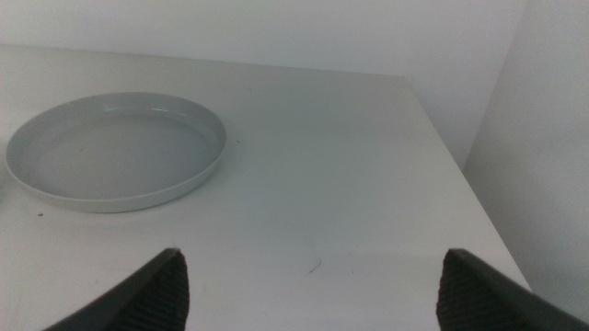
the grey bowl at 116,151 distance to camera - 15.7 in
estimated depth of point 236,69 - 23.5 in
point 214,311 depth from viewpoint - 10.6 in
